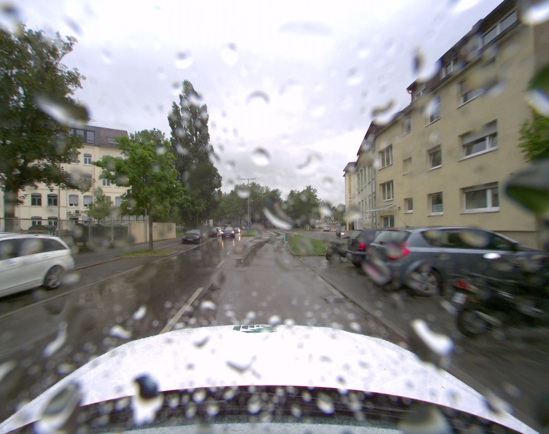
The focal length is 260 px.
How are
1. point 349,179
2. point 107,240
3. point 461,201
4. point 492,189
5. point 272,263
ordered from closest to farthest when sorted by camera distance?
point 272,263, point 492,189, point 461,201, point 107,240, point 349,179

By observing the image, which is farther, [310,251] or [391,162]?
[391,162]

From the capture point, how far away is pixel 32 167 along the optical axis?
42.2 ft

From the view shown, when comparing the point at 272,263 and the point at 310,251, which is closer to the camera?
the point at 272,263

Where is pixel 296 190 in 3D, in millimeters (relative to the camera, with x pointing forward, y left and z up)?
(75441, -5861, 7244)

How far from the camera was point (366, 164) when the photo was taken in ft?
96.2

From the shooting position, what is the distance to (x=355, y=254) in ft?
28.7

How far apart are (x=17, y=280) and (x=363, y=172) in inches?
1297

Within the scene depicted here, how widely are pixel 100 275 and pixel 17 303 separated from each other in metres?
3.13

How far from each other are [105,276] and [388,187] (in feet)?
69.5

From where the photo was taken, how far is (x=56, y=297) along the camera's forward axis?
576 cm

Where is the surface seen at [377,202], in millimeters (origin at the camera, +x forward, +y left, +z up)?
(23366, -8603, 1150)

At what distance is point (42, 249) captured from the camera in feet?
19.7

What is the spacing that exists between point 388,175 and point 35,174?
22.9m

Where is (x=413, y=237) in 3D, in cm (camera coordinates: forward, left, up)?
(604, -298, -45)

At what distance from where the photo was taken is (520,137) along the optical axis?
10812 millimetres

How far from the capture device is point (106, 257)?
12.3 m

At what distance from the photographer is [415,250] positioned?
590 cm

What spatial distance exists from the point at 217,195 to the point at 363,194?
35010 millimetres

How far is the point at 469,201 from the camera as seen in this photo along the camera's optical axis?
14225 mm

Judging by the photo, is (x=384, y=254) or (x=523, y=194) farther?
(x=523, y=194)

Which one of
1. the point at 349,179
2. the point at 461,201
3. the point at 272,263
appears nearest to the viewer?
the point at 272,263

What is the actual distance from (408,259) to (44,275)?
845cm
